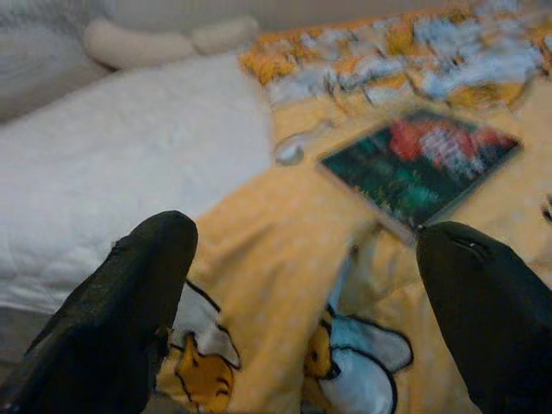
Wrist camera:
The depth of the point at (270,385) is 0.341 metres.
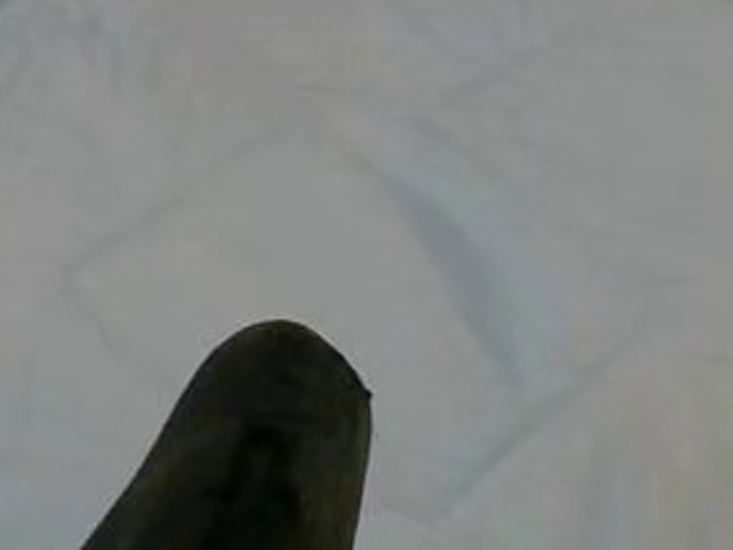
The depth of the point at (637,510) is 0.220 metres.
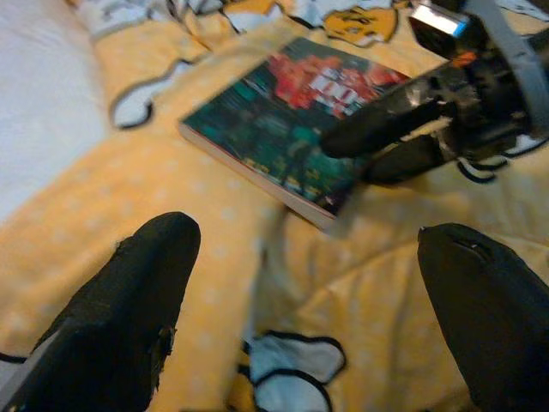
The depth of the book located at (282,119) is 0.292 metres.
